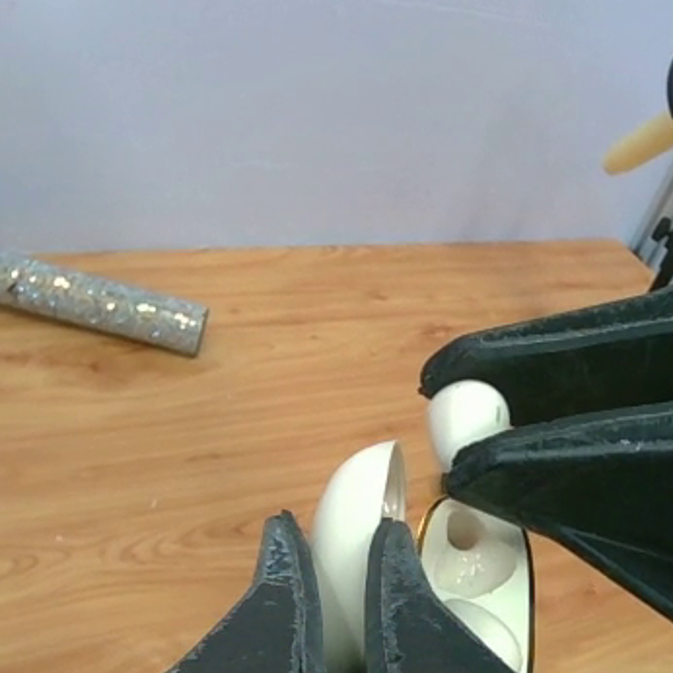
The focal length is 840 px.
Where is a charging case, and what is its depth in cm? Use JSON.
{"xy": [475, 572], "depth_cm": 15.4}
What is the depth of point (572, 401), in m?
0.16
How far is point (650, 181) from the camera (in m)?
1.00
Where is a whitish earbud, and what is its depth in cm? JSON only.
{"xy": [467, 417], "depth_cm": 14.1}
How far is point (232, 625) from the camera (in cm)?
9.5
